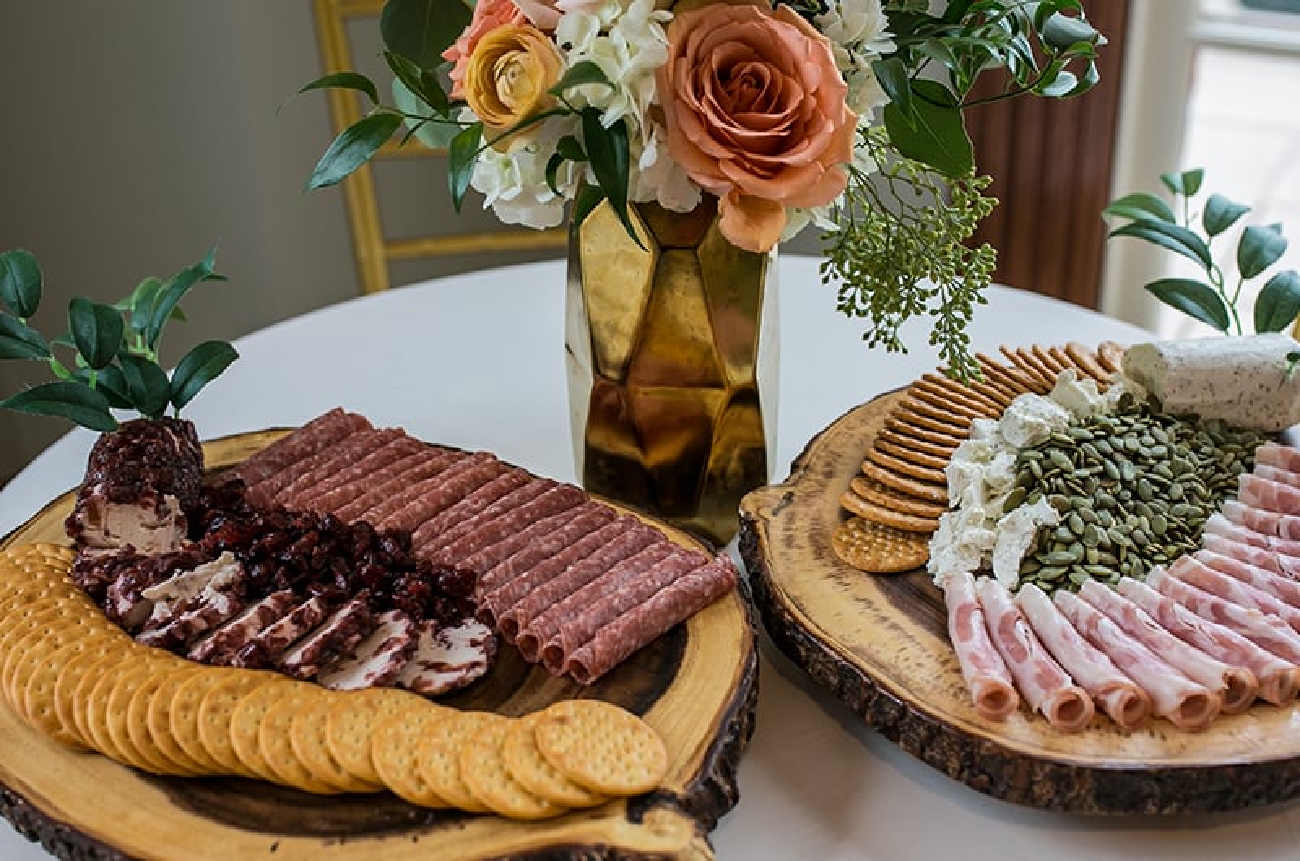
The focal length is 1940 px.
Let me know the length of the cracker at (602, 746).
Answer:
about 54mm
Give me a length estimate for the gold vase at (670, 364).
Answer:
about 158mm
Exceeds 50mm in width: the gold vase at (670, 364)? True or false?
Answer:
true
